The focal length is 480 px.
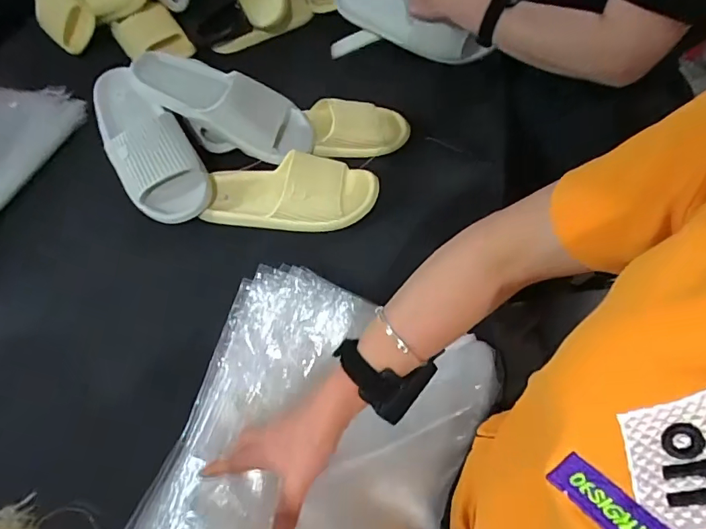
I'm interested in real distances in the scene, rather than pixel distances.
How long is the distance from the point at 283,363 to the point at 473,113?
19.01 inches

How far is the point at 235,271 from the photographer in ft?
2.272

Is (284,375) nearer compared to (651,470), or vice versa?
(651,470)

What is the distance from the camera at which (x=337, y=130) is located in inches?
29.01

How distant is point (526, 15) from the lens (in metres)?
0.617

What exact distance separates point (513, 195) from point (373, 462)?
46.5 cm

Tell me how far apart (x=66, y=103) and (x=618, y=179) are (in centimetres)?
88.5

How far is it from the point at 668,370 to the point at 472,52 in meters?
0.653

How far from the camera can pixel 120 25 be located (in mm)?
930

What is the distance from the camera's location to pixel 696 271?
7.32 inches

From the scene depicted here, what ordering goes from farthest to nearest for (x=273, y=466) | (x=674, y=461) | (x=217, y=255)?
(x=217, y=255)
(x=273, y=466)
(x=674, y=461)

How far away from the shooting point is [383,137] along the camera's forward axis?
750 mm

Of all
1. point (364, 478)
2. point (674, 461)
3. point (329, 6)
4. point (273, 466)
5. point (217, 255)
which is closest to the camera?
point (674, 461)

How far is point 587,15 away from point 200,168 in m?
0.547

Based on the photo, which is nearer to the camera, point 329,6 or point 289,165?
point 289,165

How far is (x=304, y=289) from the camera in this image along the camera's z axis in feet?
1.735

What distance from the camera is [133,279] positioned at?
692mm

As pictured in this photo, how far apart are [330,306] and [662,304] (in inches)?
14.89

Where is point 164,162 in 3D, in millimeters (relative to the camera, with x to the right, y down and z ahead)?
(-268, -144, 663)

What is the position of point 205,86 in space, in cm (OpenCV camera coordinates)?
(-23.5, -28.3, 74.4)

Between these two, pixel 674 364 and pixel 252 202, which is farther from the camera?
pixel 252 202

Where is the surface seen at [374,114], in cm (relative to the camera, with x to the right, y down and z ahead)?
(3.5, -24.7, 78.2)

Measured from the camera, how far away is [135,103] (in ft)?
2.326
